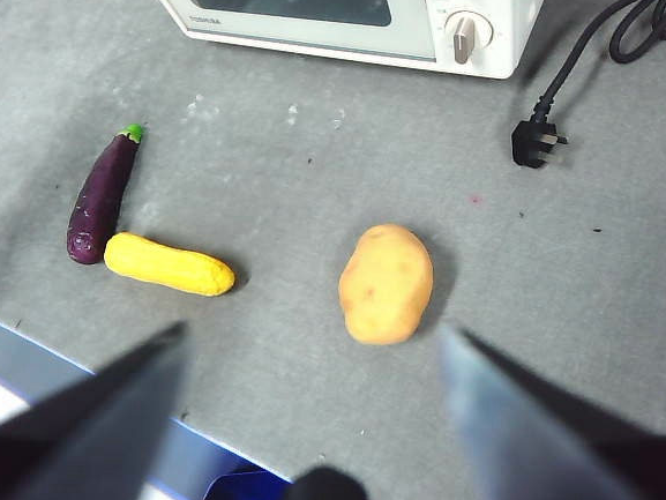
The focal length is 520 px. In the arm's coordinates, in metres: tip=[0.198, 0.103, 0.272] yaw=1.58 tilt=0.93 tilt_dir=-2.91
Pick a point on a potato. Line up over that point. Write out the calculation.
Potato: at (384, 286)
Spot straight below the gripper: (419, 461)
Offset right in the image ≈ -0.008 m
Offset up in the image ≈ 0.104 m
Image right, in the arm's axes = (cos(yaw), sin(yaw)) = (cos(1.58), sin(1.58)) = (-0.009, 1.000)
Image up, in the arm's axes = (-sin(yaw), cos(yaw)) = (-1.000, -0.009)
Move = offset right × image right + offset up × image up = -0.008 × (-0.009, 1.000) + 0.104 × (-1.000, -0.009) = (-0.104, -0.009) m
Target = tip + move = (0.198, 0.103) + (-0.104, -0.009) = (0.094, 0.094) m
Length of the move = √((-0.104)² + (-0.009)²) = 0.104 m
Lined up to begin with (within 0.02 m)? 0.104 ≥ 0.02, so no
